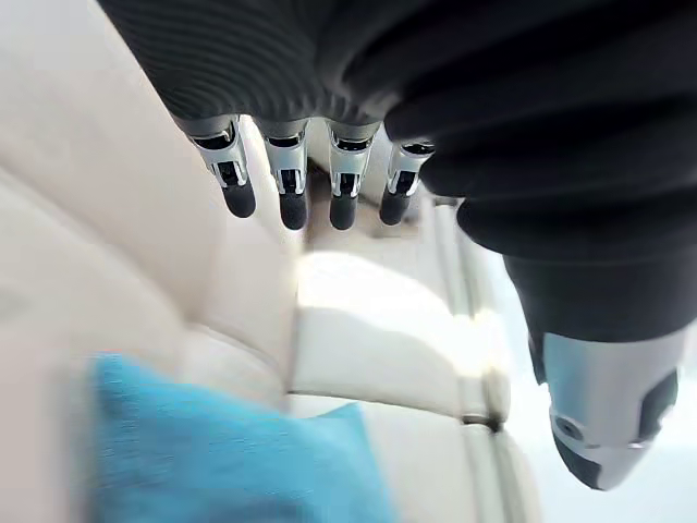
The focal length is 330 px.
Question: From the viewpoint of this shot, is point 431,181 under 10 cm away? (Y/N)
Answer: Y

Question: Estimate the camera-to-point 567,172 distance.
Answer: 5 cm

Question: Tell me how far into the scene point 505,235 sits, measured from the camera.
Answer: 7 cm

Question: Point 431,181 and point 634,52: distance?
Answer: 4 cm

